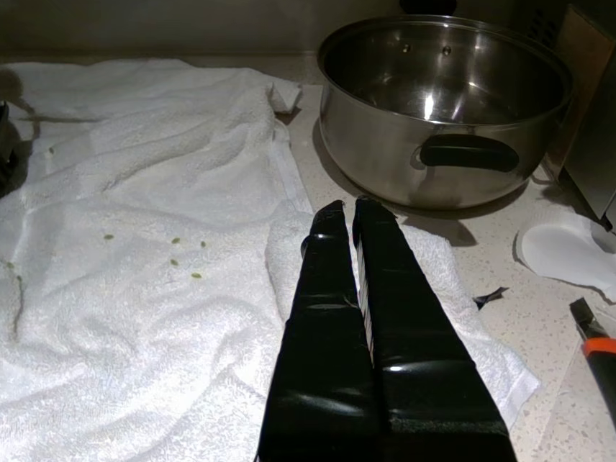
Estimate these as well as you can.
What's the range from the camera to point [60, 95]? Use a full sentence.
Seen from the camera, point [60, 95] lies at a depth of 588 mm.
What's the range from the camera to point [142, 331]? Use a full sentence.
Seen from the camera, point [142, 331] lies at a depth of 350 mm.
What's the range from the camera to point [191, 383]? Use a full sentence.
Seen from the camera, point [191, 383] lies at a depth of 320 mm.
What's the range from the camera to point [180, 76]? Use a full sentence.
Seen from the camera, point [180, 76] lies at a depth of 578 mm.
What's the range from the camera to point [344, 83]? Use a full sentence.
Seen from the camera, point [344, 83] lies at a depth of 505 mm.
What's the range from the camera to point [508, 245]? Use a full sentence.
Seen from the camera, point [508, 245] lies at a depth of 405 mm.
